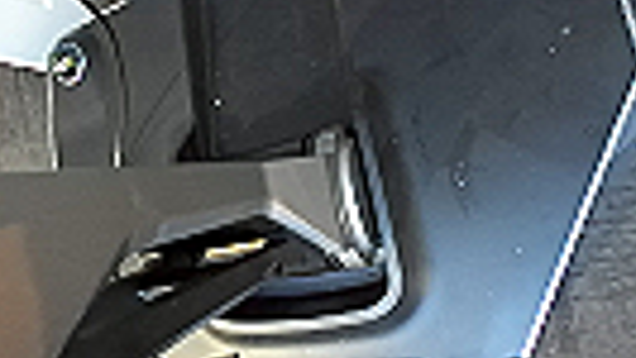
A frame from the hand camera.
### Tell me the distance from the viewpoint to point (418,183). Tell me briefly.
The depth of point (418,183) is 39.3 cm.

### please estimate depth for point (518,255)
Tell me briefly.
The distance between the lens and point (518,255) is 36.3 cm.

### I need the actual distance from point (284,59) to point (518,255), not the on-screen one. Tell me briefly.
The segment joining point (284,59) and point (518,255) has a length of 31.6 cm.

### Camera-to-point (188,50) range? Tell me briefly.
Seen from the camera, point (188,50) lies at a depth of 49.7 cm.

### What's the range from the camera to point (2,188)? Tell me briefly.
Along the camera's viewing axis, point (2,188) is 10.9 cm out.

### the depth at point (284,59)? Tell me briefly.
The depth of point (284,59) is 48.1 cm.

